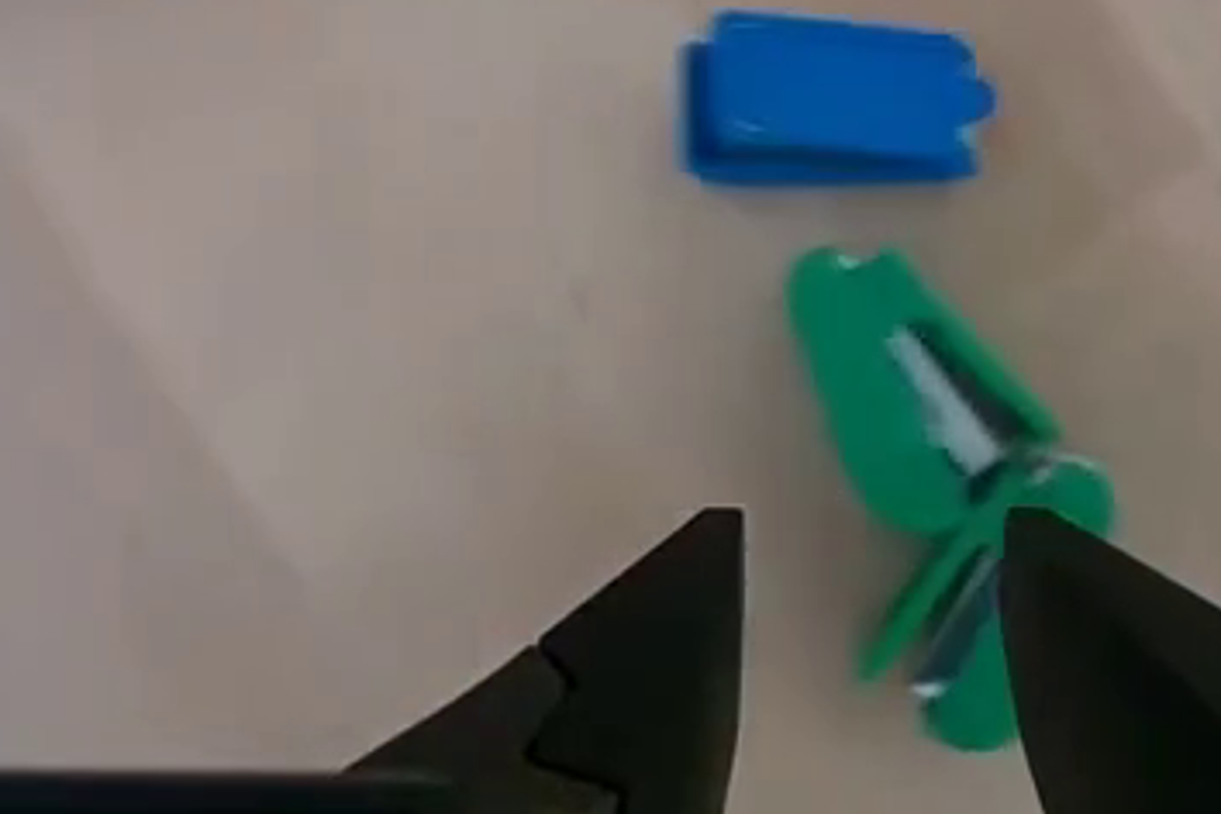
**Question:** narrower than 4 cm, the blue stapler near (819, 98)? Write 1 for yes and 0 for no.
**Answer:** 1

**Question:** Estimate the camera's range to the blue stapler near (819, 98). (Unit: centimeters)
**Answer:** roughly 13.8 cm

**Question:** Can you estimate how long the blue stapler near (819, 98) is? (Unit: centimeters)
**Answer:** roughly 4.0 cm

